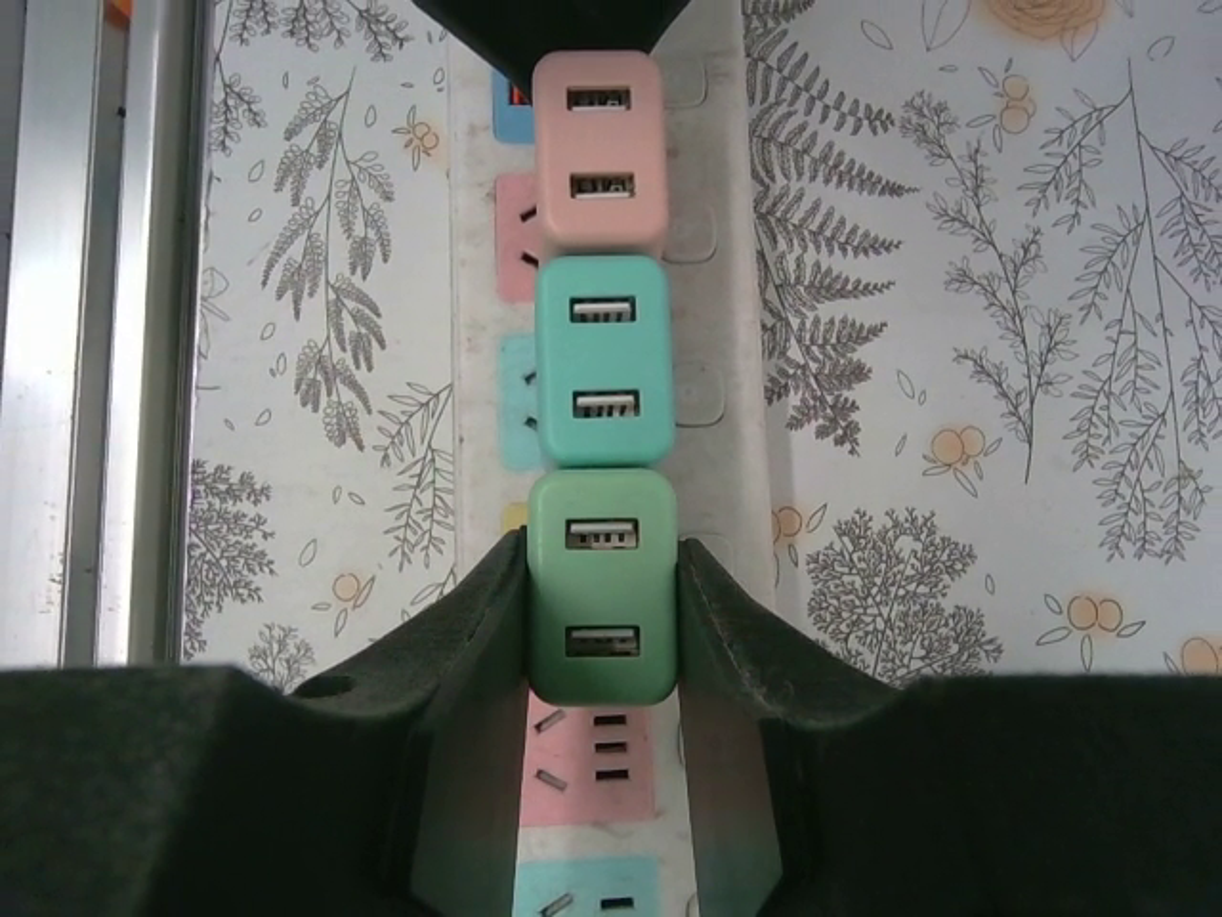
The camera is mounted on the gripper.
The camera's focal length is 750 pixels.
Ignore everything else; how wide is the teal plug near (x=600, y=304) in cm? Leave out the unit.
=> 2.5
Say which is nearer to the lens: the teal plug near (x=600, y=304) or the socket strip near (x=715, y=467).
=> teal plug
